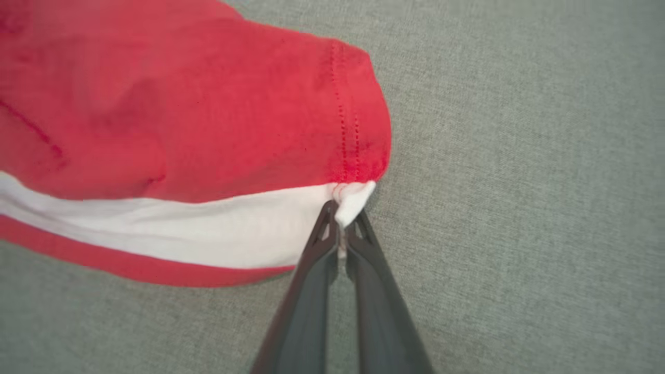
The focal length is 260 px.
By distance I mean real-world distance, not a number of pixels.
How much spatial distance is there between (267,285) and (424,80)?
0.471 ft

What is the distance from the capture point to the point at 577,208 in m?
0.131

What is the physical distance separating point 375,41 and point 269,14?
0.241ft

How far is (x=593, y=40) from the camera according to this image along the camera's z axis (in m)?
0.169

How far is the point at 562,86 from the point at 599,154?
1.84 inches

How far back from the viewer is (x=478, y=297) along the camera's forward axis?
12.0 centimetres

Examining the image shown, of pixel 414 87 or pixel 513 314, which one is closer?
pixel 513 314

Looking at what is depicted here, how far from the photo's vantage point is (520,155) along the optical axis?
13.9 centimetres

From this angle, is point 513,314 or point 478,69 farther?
point 478,69

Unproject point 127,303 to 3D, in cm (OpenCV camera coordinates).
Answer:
(-10.1, 5.8, 12.2)

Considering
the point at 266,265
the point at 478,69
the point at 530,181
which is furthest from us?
the point at 478,69

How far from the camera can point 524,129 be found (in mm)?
144

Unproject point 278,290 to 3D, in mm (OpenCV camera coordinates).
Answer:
(-25, 50, 122)

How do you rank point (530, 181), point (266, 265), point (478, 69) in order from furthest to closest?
point (478, 69)
point (530, 181)
point (266, 265)

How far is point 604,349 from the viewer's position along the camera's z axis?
0.374ft

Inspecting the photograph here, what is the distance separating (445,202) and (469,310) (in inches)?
2.06

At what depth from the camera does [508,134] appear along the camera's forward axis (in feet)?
0.469

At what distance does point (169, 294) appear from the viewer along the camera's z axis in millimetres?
122

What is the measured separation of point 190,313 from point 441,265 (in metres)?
0.122

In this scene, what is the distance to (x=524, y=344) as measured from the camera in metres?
0.115

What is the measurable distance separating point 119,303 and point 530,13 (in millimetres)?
310

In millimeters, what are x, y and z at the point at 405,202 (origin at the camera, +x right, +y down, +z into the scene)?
(38, 9, 132)

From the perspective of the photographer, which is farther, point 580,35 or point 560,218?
point 580,35
